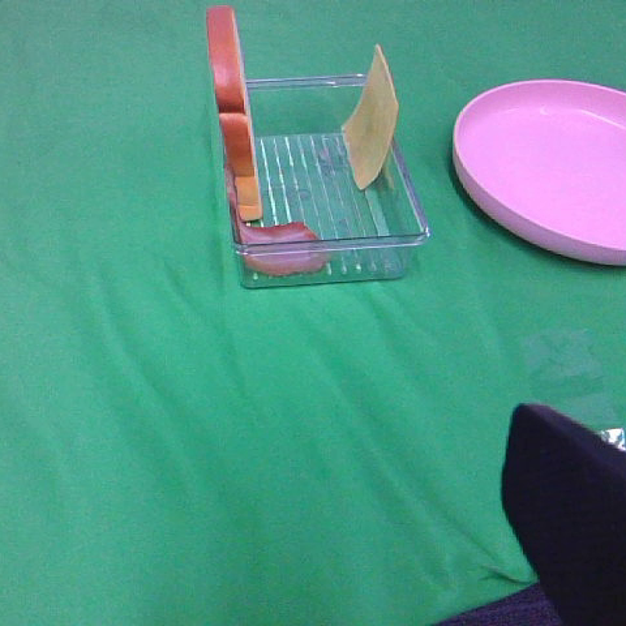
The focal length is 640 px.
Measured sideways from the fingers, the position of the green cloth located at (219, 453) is 0.5 in to the left.
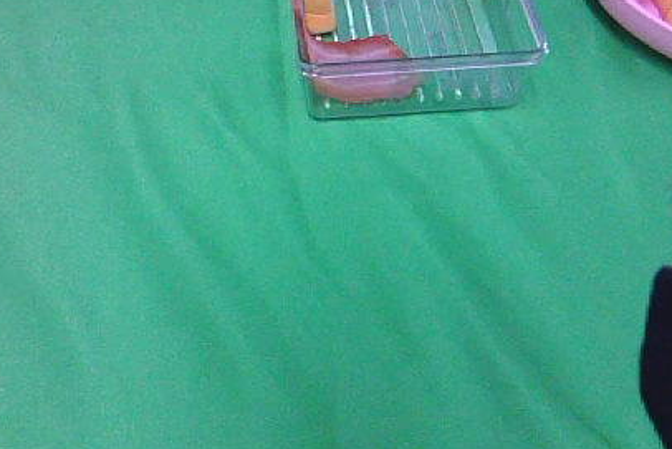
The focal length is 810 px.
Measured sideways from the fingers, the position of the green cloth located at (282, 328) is 0.5 in to the left.
